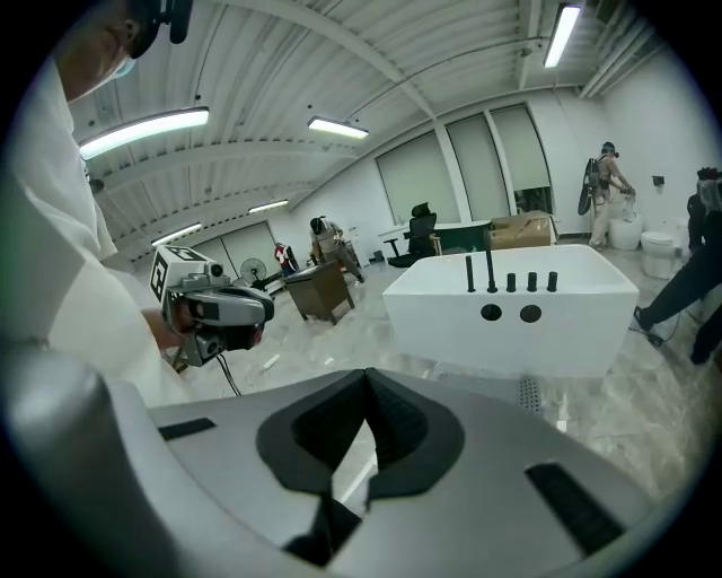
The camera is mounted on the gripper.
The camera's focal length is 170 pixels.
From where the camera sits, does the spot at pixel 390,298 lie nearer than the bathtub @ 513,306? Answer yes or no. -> No.
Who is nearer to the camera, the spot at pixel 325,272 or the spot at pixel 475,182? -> The spot at pixel 325,272.
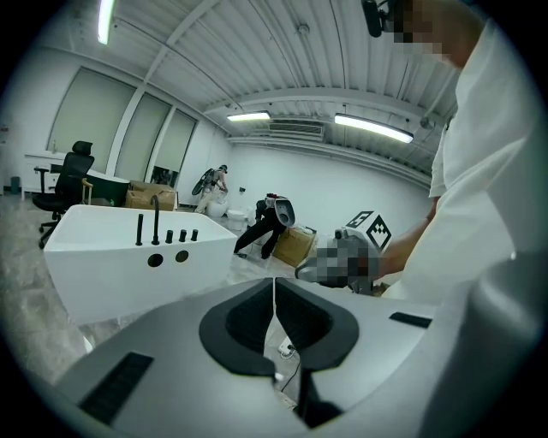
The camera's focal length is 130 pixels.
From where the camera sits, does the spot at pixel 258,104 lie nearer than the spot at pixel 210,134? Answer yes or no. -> Yes.
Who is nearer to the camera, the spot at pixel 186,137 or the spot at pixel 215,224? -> The spot at pixel 215,224.
